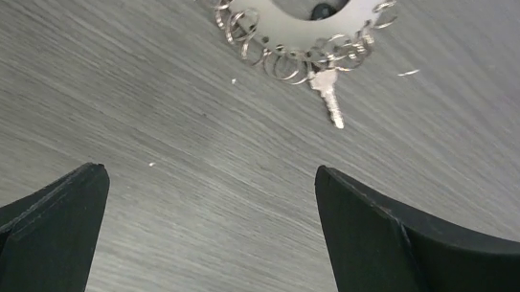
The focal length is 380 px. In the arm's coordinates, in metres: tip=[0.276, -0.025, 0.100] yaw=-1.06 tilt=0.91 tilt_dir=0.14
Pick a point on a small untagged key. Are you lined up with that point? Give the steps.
Small untagged key: pixel (321, 80)
Going straight down, the gripper lands at: (154, 152)
Error right in the image ~ 0.121 m
Error up in the image ~ 0.046 m
Image right, in the arm's axes = (cos(yaw), sin(yaw)) = (cos(-1.06), sin(-1.06)) = (0.489, -0.872)
Image up, in the arm's axes = (-sin(yaw), cos(yaw)) = (0.872, 0.489)
Move = error right * image right + error up * image up = 0.121 * (0.489, -0.872) + 0.046 * (0.872, 0.489) = (0.099, -0.083) m
Goal = tip + move = (0.276, -0.025) + (0.099, -0.083) = (0.375, -0.108) m
Distance to move = sqrt(0.099**2 + (-0.083)**2) = 0.129 m
Lined up (within 0.02 m)? 0.129 >= 0.02, so no
